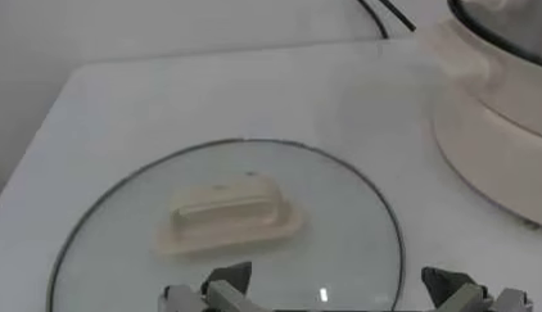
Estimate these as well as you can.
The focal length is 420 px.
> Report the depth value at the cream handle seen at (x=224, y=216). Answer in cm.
About 33.4 centimetres
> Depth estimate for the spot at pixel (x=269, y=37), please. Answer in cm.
About 63.6 centimetres
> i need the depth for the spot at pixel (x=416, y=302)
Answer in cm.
About 31.4 centimetres
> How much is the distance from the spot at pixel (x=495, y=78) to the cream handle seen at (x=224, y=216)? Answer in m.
About 0.239 metres
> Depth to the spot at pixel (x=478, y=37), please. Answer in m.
About 0.320 metres
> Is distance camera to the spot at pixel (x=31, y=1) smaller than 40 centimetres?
No
